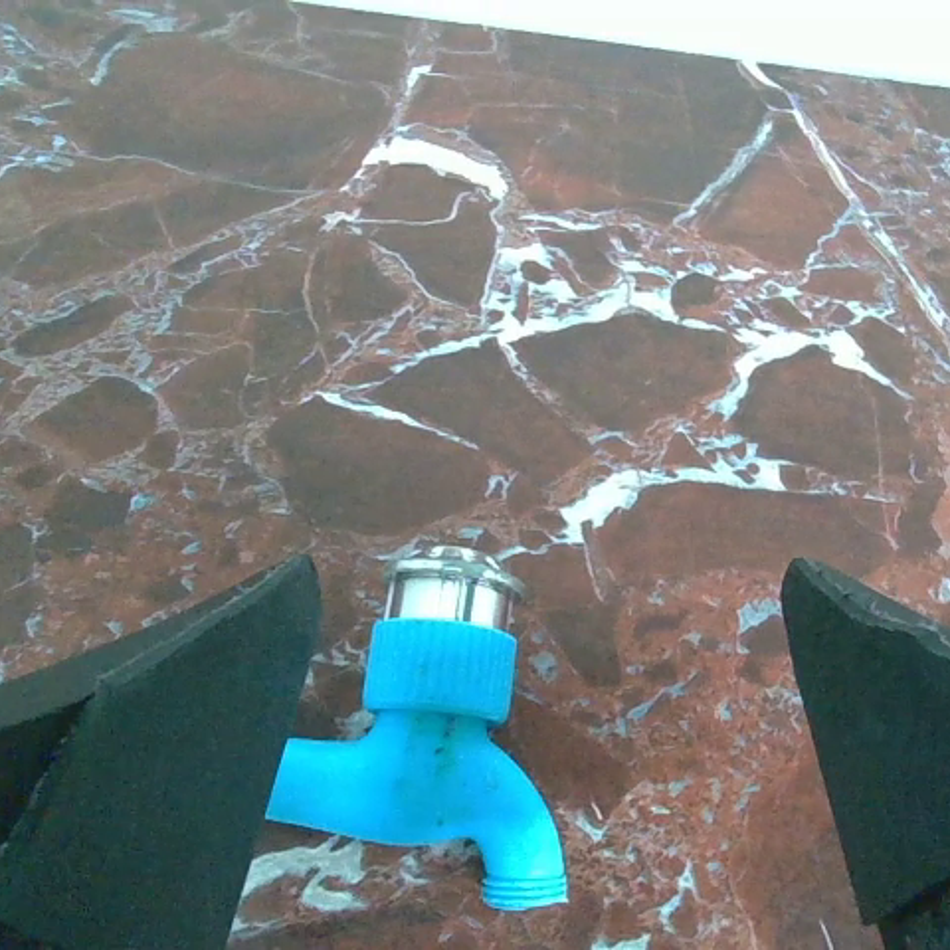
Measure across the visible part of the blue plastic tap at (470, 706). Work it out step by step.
True size ≈ 6.6 cm
Endpoints: (416, 846), (518, 584)
Apparent size = √((518 - 416)² + (846 - 584)²) = 281 px
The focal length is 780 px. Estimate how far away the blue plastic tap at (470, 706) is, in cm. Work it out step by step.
Depth = focal length × true size / apparent size = 780 × 6.6 / 281 = 18.3 cm
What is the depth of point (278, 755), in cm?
13.3
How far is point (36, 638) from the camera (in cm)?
20.7
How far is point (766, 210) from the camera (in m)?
0.360
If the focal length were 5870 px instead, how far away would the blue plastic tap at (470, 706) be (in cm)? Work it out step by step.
Depth = focal length × true size / apparent size = 5870 × 6.6 / 281 = 137.9 cm
